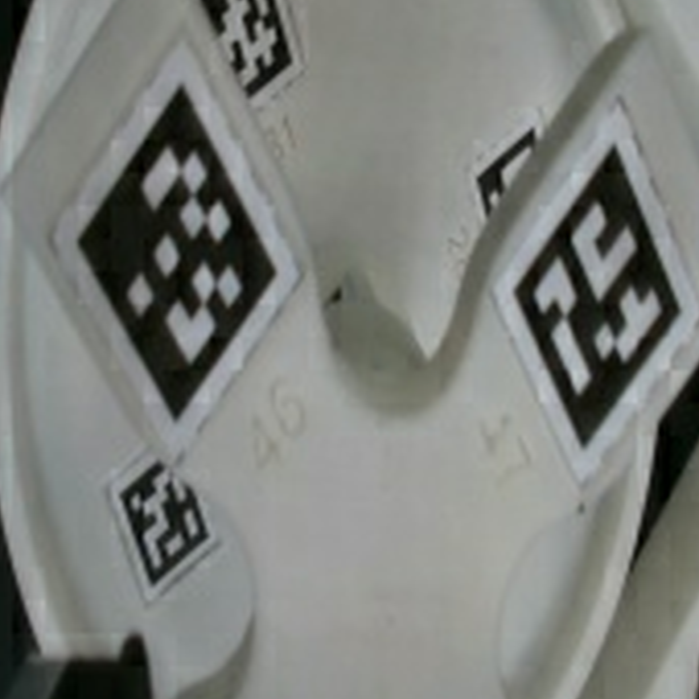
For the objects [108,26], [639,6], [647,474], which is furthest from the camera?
[647,474]

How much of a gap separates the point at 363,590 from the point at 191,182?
0.144 feet

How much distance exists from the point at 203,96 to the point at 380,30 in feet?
0.379

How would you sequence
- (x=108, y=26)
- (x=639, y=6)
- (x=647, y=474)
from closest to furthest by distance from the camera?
(x=108, y=26), (x=639, y=6), (x=647, y=474)

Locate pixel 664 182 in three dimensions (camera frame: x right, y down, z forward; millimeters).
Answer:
(47, -14, 95)

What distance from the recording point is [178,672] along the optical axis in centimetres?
21.6

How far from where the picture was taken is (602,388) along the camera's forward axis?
0.098 m

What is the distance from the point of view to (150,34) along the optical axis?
86mm

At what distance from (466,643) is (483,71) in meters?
0.121

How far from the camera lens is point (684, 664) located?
20.9 centimetres

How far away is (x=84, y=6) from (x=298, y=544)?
12.7cm

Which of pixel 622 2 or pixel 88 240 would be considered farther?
pixel 622 2

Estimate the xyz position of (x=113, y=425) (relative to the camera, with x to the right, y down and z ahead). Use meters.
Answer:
(-0.072, 0.013, 0.204)

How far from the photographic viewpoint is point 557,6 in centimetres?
19.4

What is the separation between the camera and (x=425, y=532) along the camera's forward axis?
0.335ft

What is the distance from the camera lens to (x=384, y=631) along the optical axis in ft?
0.341

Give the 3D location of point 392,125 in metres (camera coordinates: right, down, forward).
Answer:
(0.013, -0.038, 0.198)

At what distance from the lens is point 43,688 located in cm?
7.3

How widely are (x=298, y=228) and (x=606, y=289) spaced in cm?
4.6

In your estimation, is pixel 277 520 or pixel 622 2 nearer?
pixel 277 520

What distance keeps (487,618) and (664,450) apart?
0.150m

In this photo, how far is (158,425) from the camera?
0.093 m

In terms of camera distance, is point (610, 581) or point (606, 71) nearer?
point (606, 71)
